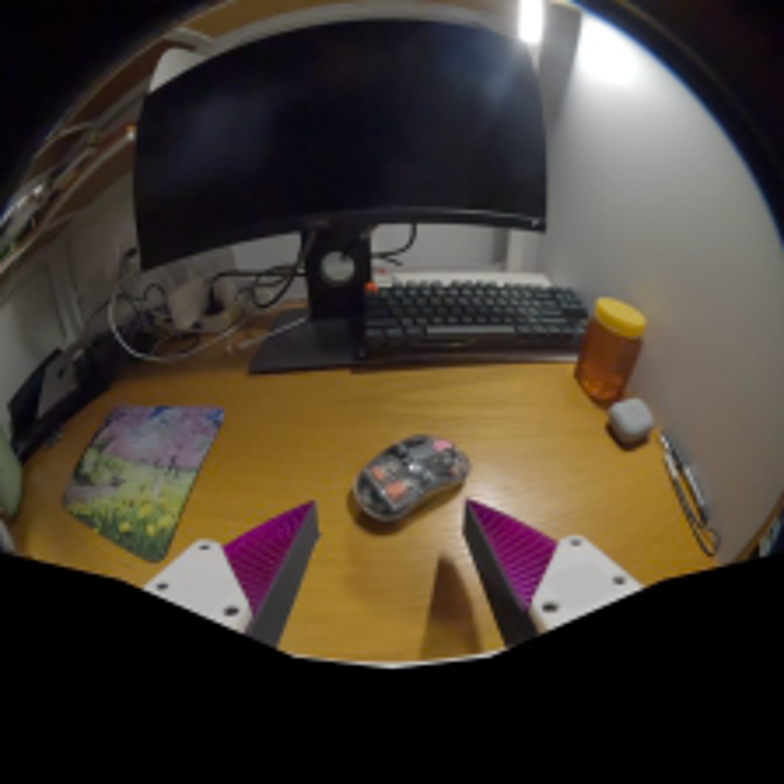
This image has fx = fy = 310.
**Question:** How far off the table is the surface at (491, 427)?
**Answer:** 0.0 cm

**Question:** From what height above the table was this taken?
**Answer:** 22.7 cm

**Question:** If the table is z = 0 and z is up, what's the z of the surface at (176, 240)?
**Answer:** 20.8 cm

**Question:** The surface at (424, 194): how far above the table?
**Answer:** 21.3 cm

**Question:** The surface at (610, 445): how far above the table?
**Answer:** 0.0 cm

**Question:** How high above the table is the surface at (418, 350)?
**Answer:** 2.4 cm

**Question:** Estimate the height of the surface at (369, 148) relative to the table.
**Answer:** 27.3 cm

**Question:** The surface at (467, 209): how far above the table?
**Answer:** 19.6 cm

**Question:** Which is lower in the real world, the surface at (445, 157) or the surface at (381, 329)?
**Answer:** the surface at (381, 329)

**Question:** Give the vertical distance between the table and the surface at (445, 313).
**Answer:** 5.7 cm

